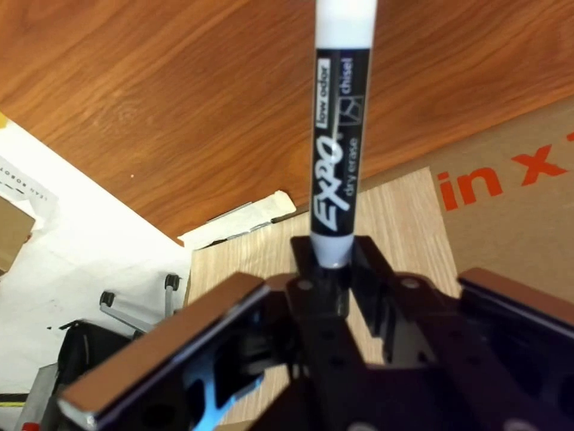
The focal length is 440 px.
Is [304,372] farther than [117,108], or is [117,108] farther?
[117,108]

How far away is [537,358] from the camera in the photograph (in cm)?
10.7

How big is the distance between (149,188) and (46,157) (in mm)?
1207

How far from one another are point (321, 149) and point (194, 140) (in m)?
0.191

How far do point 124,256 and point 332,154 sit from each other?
1.712m

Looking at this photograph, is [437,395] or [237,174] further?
[237,174]

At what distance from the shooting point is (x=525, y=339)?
10.9 cm

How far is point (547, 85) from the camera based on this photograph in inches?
10.34

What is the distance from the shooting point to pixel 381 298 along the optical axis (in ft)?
0.418

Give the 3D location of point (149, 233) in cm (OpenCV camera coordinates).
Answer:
(-50.7, 6.5, 159.3)

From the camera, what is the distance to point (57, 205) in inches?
58.90

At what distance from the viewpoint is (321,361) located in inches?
3.61

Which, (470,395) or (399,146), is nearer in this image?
(470,395)

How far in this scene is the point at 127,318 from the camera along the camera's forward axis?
1952 mm

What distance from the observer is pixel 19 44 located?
0.261 meters

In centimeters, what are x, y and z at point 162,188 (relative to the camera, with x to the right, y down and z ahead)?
(-10.0, -2.2, 34.9)

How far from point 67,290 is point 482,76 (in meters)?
2.025

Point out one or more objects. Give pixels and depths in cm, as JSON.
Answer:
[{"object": "marker", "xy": [340, 137], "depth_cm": 13.5}]
